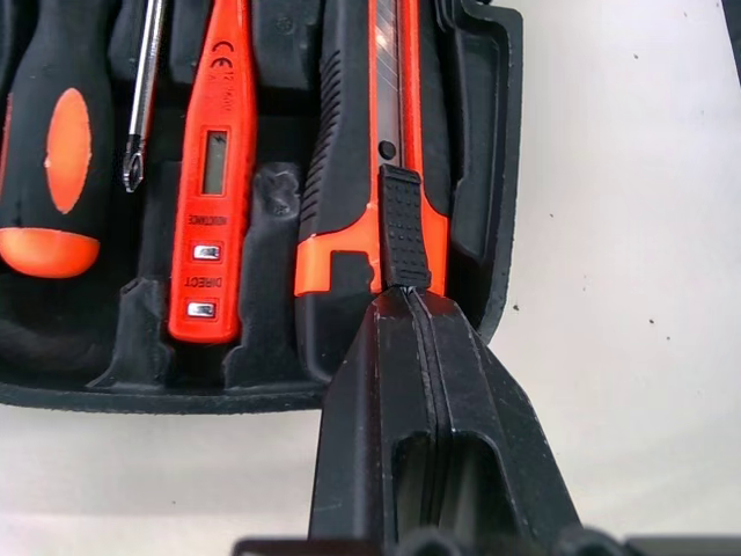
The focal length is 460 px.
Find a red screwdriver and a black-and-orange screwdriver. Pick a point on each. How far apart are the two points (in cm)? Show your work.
Red screwdriver: pixel (210, 173), depth ≈ 11.3 cm
Black-and-orange screwdriver: pixel (52, 163), depth ≈ 10.5 cm
Difference in the image plane ≈ 3.4 cm
Depth difference = 11.3 - 10.5 = 0.8 cm
Total distance = √(difference in the image plane² + depth difference²) = √(3.4² + 0.8²) = 3.5 cm
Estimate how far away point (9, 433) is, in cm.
12.2
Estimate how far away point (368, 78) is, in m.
0.112
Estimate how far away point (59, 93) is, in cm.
10.9
